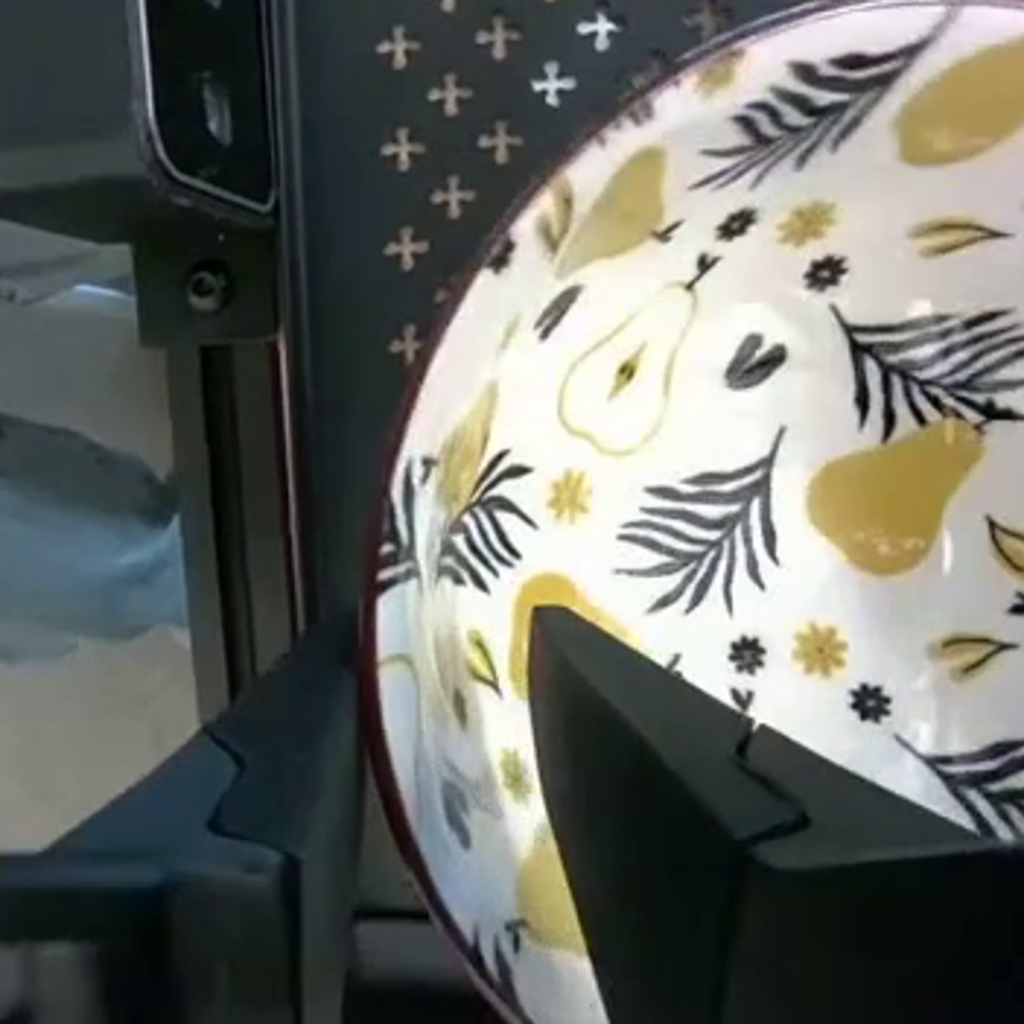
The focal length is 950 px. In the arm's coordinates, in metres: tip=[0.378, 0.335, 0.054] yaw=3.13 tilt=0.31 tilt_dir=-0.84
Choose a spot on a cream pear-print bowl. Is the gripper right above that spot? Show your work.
Cream pear-print bowl: at (850, 474)
Going straight down, the gripper lands at: (478, 634)
Offset right in the image: about 0.051 m
Offset up in the image: about 0.018 m
Image right, in the arm's axes = (cos(yaw), sin(yaw)) = (cos(3.13), sin(3.13)) = (-1.000, 0.012)
Image up, in the arm's axes = (-sin(yaw), cos(yaw)) = (-0.012, -1.000)
Move = offset right * image right + offset up * image up = 0.051 * (-1.000, 0.012) + 0.018 * (-0.012, -1.000) = (-0.051, -0.017) m
Target = tip + move = (0.378, 0.335) + (-0.051, -0.017) = (0.327, 0.318) m
Distance to move = sqrt((-0.051)^2 + (-0.017)^2) = 0.054 m
Lined up (within 0.02 m)? 0.054 >= 0.02, so no
